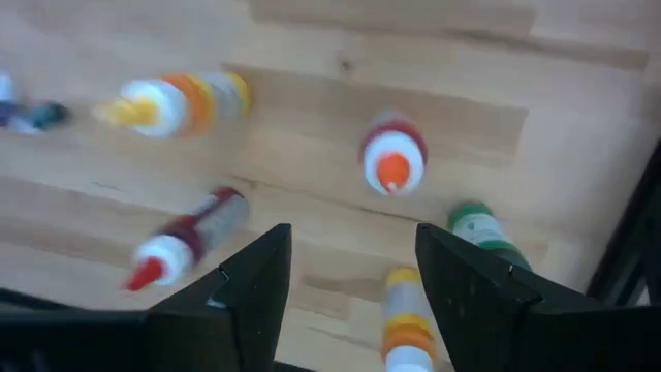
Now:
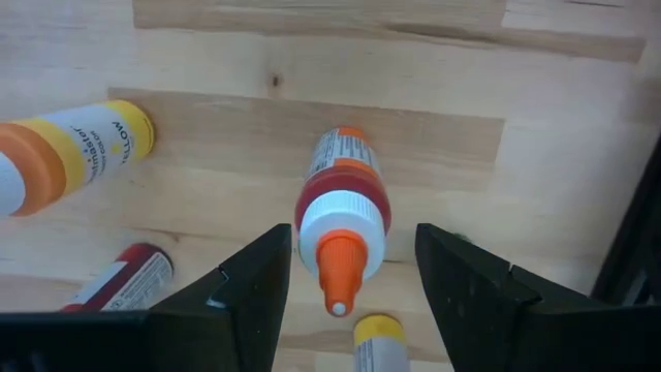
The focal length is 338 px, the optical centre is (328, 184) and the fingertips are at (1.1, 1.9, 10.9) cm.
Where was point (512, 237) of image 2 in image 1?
[527, 211]
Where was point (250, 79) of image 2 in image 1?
[327, 63]
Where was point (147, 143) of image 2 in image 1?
[246, 105]
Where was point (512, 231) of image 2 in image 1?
[527, 206]
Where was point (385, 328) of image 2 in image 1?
[412, 279]
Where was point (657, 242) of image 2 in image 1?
[652, 225]
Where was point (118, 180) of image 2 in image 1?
[217, 133]
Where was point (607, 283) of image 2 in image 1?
[609, 262]
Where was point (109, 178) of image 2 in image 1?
[211, 131]
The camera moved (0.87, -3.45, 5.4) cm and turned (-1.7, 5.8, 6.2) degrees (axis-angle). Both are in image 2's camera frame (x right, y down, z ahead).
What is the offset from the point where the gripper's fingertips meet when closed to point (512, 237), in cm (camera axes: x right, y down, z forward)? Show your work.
Same point in image 1: (527, 211)
Lens distortion: small
With the camera's turn undone = (527, 211) rotated by (1.7, -5.8, -6.2) degrees = (484, 181)
Shift in y = 181 - 237 = -56 px
Pixels from centre = 181 - 184 = -3 px
Depth = (focal length × move down - pixels from centre × move ahead) / shift = (338 × (-3.45) - (-3) × 5.4) / (-56) = (-1166.1 - (-16.2)) / (-56) = -1149.9 / (-56) = 20.5 cm
Right of the camera = (x - centre x) × depth / focal length = (512 - 328) × 20.5 / 338 = 11.2 cm
Down from the camera = (y - centre y) × depth / focal length = (237 - 184) × 20.5 / 338 = 3.2 cm
From the fingertips = (right, down, depth) - fingertips = (11.2, 3.2, 20.5) - (1.1, 1.9, 10.9) = (10.1, 1.3, 9.6) cm
Is that point where the fingertips would close? no
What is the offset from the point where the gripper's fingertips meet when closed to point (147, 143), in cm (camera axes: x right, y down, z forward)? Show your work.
Same point in image 1: (246, 105)
Lens distortion: small
With the camera's turn undone = (246, 105) rotated by (1.7, -5.8, -6.2) degrees = (199, 103)
Shift in x = 199 - 147 = 52 px
Pixels from centre = 199 - 328 = -129 px
Depth = (focal length × move right - pixels from centre × move ahead) / shift = (338 × 0.87 - (-129) × 5.4) / 52 = (294.06 - (-696.6)) / 52 = 990.66 / 52 = 19.1 cm
Right of the camera = (x - centre x) × depth / focal length = (147 - 328) × 19.1 / 338 = -10.2 cm
Down from the camera = (y - centre y) × depth / focal length = (143 - 184) × 19.1 / 338 = -2.3 cm
From the fingertips = (right, down, depth) - fingertips = (-10.2, -2.3, 19.1) - (1.1, 1.9, 10.9) = (-11.3, -4.2, 8.2) cm
Is that point where the fingertips would close? no
